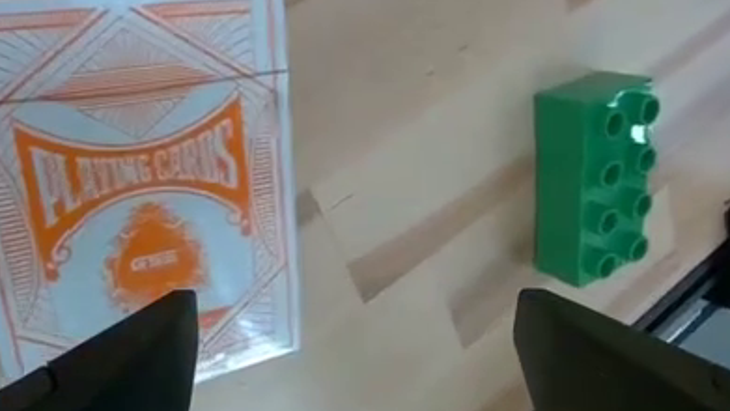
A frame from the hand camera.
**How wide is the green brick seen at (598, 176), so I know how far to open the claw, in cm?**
3.6cm

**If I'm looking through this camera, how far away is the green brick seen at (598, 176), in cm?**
18.7cm

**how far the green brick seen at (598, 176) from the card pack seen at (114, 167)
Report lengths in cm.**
14.5cm

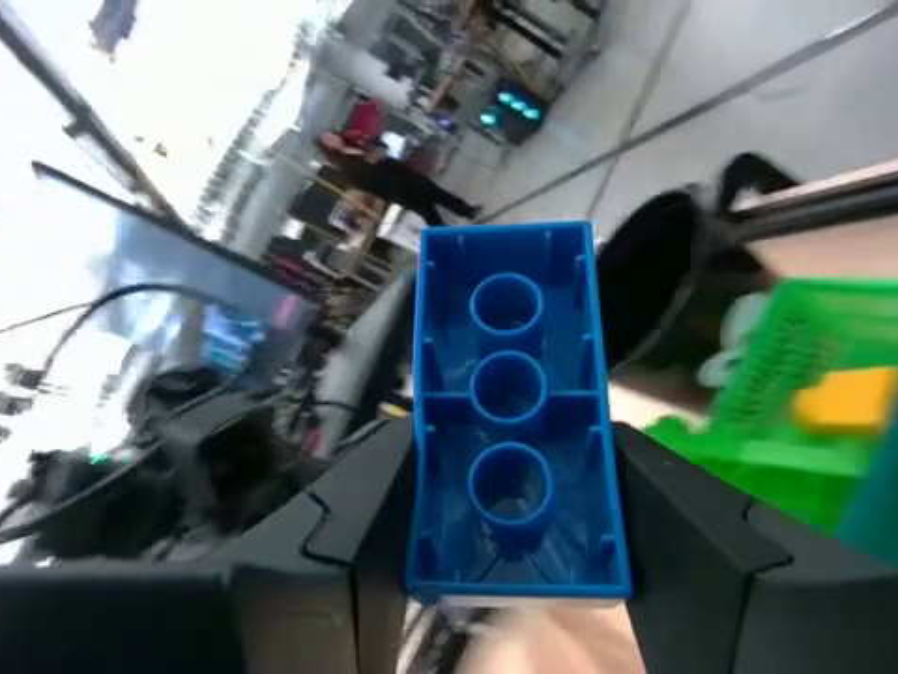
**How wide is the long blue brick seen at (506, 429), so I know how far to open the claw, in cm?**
3.1cm

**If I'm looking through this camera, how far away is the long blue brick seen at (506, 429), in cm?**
9.7cm

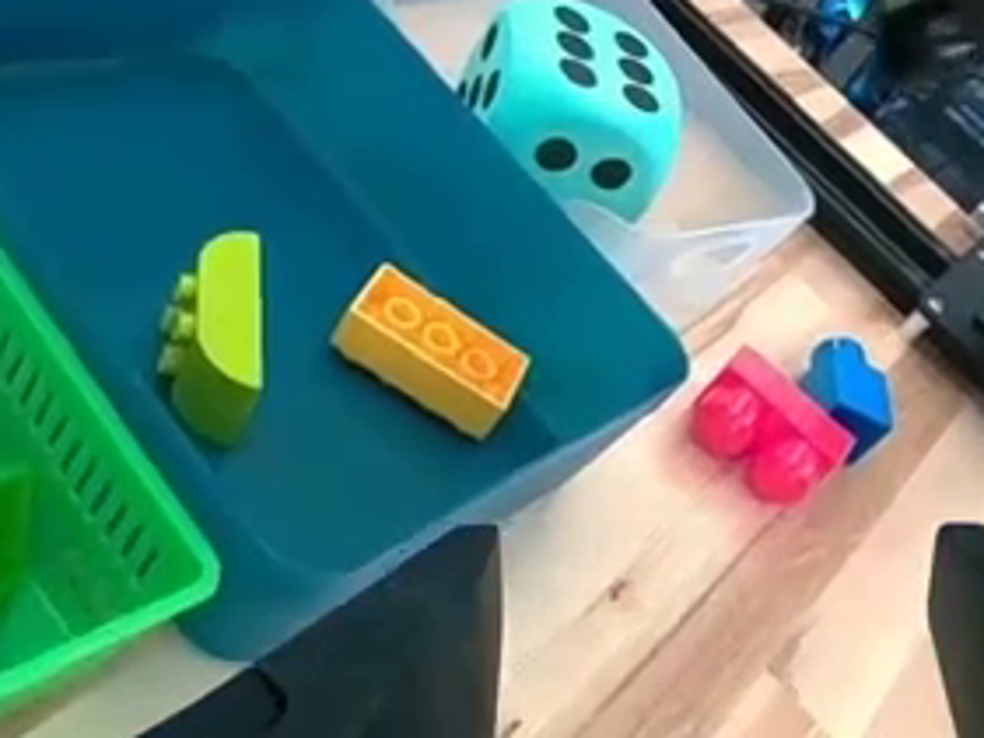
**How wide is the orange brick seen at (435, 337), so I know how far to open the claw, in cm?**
3.9cm

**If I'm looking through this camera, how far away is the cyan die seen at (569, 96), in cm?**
44.4cm

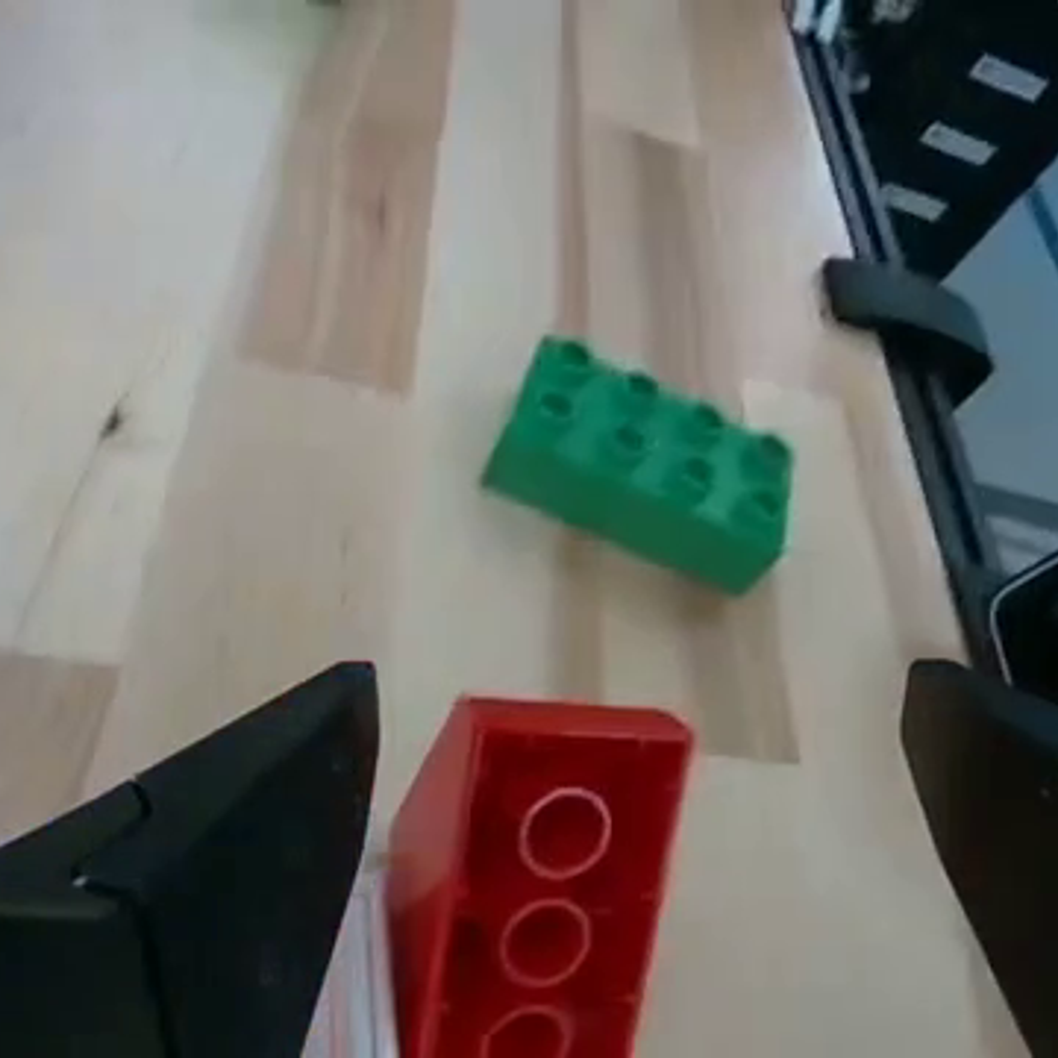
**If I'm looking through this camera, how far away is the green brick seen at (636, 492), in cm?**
19.9cm

